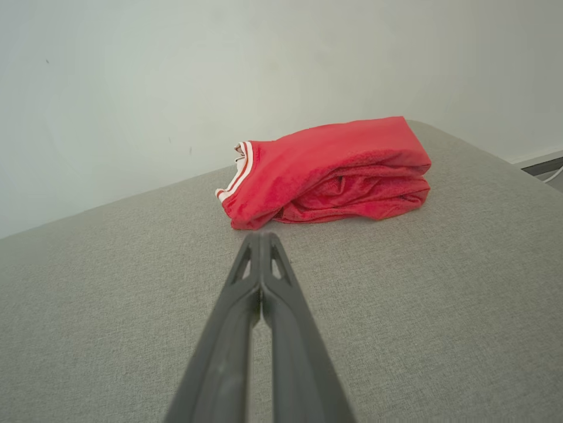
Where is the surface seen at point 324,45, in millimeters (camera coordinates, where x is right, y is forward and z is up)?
(81, 549, 316)

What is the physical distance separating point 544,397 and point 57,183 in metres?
0.80

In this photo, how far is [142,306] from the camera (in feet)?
0.85

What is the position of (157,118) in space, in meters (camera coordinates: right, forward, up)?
(-0.252, 0.571, 0.188)

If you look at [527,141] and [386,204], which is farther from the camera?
[527,141]

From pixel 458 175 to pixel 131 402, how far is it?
15.02 inches

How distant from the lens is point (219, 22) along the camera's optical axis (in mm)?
502

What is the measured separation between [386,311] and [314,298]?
5.5cm

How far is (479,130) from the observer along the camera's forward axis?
0.71m

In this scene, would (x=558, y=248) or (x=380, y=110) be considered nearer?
(x=558, y=248)

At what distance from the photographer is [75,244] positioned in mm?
372

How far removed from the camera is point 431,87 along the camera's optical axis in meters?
0.63

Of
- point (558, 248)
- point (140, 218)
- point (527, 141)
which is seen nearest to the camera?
point (558, 248)

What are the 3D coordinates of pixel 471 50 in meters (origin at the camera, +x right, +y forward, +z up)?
(0.393, 0.598, 0.334)

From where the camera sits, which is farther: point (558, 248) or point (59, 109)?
point (59, 109)

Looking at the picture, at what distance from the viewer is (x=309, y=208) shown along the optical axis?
29.2 centimetres

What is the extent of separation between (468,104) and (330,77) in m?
0.34

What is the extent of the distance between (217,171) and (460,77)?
0.56 metres

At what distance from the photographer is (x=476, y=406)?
169mm

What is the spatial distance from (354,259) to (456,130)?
610 mm

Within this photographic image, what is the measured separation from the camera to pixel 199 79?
54.6cm

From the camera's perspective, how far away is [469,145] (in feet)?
1.32

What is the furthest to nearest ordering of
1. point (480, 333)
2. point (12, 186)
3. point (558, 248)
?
point (12, 186)
point (558, 248)
point (480, 333)
